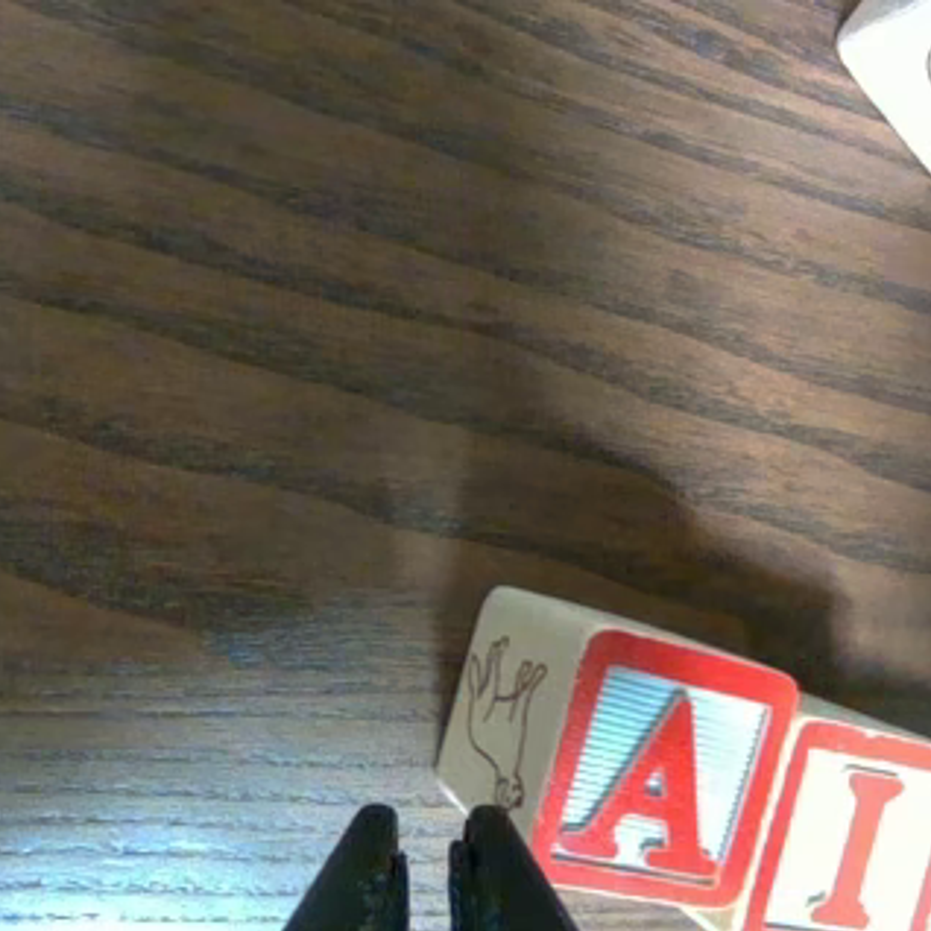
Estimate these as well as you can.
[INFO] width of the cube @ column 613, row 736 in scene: 0.040 meters
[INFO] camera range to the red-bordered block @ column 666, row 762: 0.106 meters
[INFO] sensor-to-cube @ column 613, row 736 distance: 0.104 meters
